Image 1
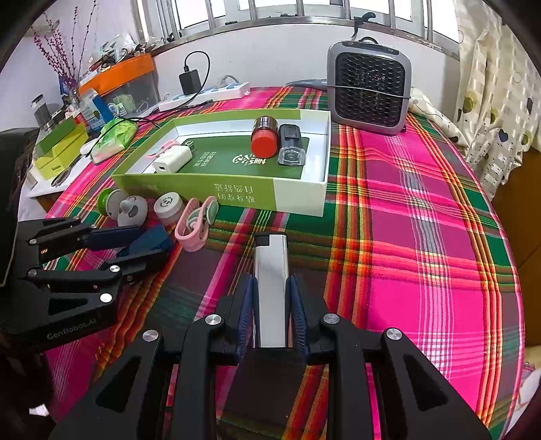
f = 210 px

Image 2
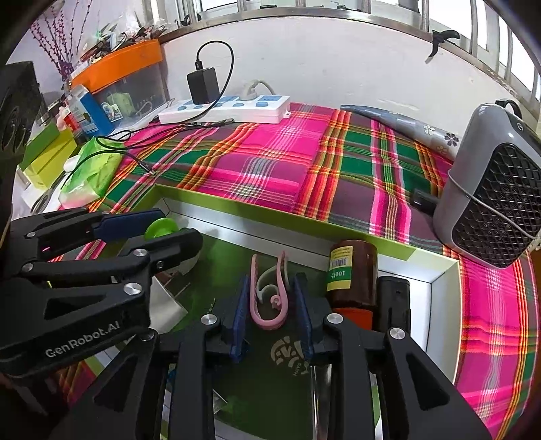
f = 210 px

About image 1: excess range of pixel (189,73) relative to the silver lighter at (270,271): 26 cm
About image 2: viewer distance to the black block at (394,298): 10 cm
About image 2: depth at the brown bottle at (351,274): 10 cm
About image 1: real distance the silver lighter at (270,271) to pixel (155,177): 14 cm
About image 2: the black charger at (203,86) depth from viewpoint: 28 cm
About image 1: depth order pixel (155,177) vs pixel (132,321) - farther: Pixel (155,177)
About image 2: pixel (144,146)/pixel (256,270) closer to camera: Pixel (256,270)
